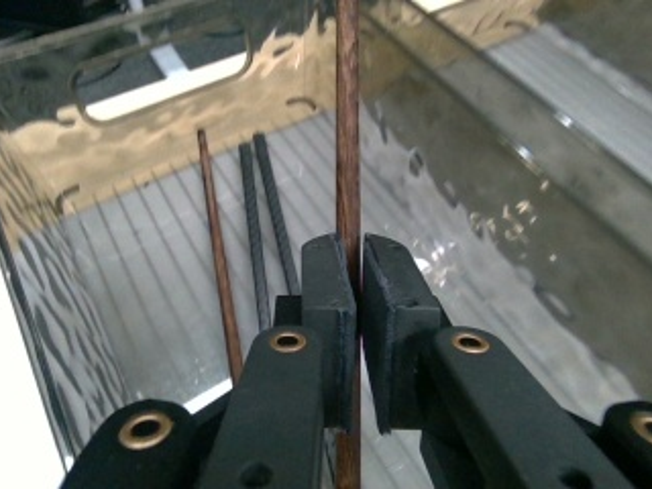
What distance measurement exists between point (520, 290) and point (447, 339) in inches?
4.79

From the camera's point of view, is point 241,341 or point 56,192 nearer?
point 241,341

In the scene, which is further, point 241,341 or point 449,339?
point 241,341

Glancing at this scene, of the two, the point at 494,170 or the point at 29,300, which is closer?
the point at 29,300

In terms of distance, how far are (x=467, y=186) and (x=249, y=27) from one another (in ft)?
0.407

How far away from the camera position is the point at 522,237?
0.537ft

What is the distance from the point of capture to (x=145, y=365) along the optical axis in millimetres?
176

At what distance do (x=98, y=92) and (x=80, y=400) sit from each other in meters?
0.136

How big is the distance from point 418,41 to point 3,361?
0.718 ft

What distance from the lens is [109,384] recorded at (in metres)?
0.151

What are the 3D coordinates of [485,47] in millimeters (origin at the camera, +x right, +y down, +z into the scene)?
(106, -131, 297)

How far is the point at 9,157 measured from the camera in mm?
170

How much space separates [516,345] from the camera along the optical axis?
188 mm

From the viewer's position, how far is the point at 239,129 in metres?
0.239

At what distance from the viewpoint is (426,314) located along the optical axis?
7.8 centimetres

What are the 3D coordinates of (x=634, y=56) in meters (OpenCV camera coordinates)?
(0.188, -0.115, 0.273)

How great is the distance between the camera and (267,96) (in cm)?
24.1
